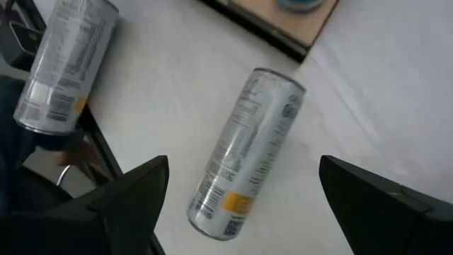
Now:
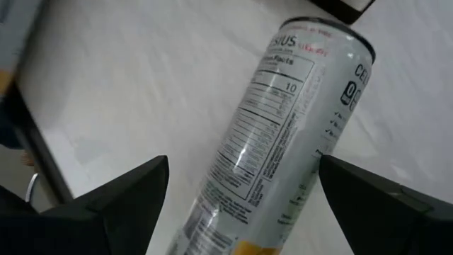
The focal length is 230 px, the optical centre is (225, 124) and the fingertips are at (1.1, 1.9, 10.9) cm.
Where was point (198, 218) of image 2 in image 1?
[206, 181]
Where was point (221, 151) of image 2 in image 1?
[219, 144]
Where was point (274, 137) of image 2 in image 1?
[246, 135]
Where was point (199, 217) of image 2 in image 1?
[207, 180]
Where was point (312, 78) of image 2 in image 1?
[266, 103]
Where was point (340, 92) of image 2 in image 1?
[281, 110]
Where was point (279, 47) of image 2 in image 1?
[250, 85]
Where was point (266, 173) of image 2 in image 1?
[242, 154]
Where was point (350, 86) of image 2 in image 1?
[287, 107]
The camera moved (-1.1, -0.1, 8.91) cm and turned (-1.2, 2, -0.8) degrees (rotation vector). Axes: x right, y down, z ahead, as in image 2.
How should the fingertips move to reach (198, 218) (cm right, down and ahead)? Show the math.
In image 1: (206, 181)
Lens distortion: small
Without the rotation = (206, 181) rotated by (1.2, -2, 0.8) degrees = (197, 176)
Shift in y = 176 - 218 = -42 px
Pixels from centre = 176 - 124 = 52 px
Depth = (focal length * move down - pixels from centre * move ahead) / shift = (230 * (-0.1) - 52 * 8.91) / (-42) = (-23 - 463.32) / (-42) = -486.32 / (-42) = 11.6 cm
Right of the camera = (x - centre x) * depth / focal length = (198 - 225) * 11.6 / 230 = -1.4 cm
Down from the camera = (y - centre y) * depth / focal length = (218 - 124) * 11.6 / 230 = 4.7 cm
Offset = (right, down, depth) - fingertips = (-1.4, 4.7, 11.6) - (1.1, 1.9, 10.9) = (-2.5, 2.8, 0.7) cm
Would the fingertips close on that exact spot? no
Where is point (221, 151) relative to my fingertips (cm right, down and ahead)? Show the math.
In image 1: (219, 144)
Lens distortion: small, but the parallax is too slight for a reliable depth
Depth by eye: about 11.9 cm
Right of the camera = (x - centre x) * depth / focal length = (221 - 225) * 11.9 / 230 = -0.2 cm
Down from the camera = (y - centre y) * depth / focal length = (151 - 124) * 11.9 / 230 = 1.4 cm
Offset = (right, down, depth) - fingertips = (-0.2, 1.4, 11.9) - (1.1, 1.9, 10.9) = (-1.3, -0.5, 1.0) cm
Would the fingertips close on that exact spot? maybe
